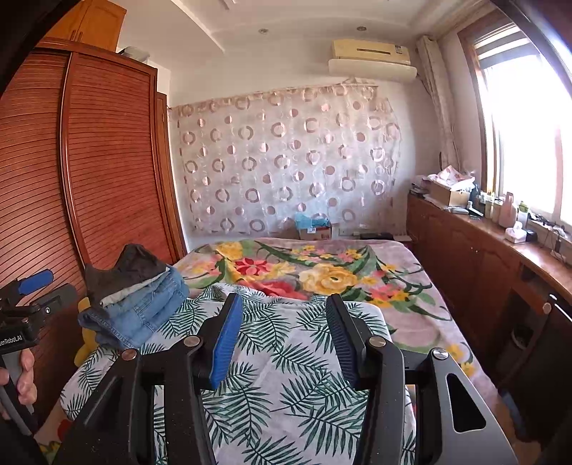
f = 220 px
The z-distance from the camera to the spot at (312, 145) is 1.917 meters.
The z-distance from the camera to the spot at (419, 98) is 1.607 meters.
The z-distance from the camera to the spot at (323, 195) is 2.075 meters.
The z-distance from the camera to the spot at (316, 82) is 1.703 meters.
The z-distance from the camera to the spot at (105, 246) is 0.741 meters.
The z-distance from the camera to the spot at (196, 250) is 1.427 meters.
